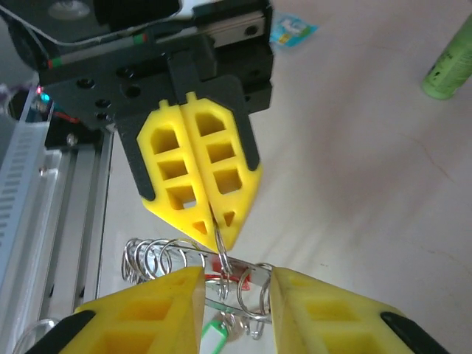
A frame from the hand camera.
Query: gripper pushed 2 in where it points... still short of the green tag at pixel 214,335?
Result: yes
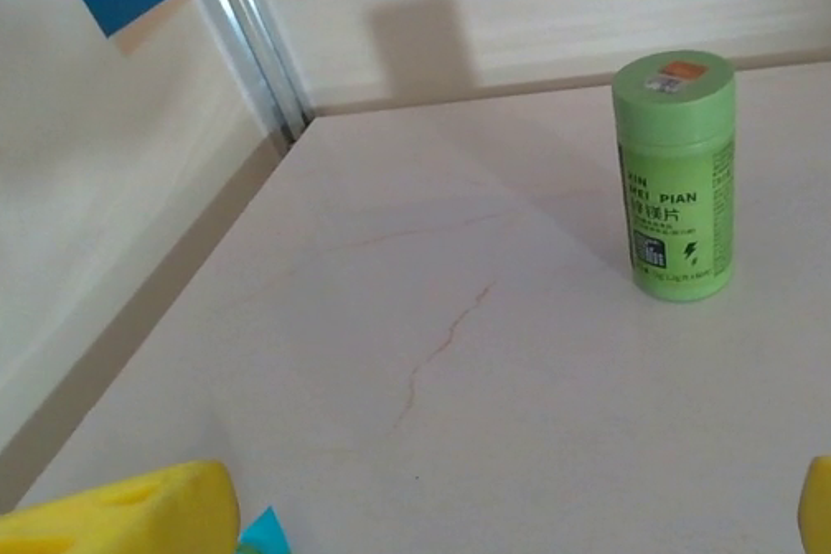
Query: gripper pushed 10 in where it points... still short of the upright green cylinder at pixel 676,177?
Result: no
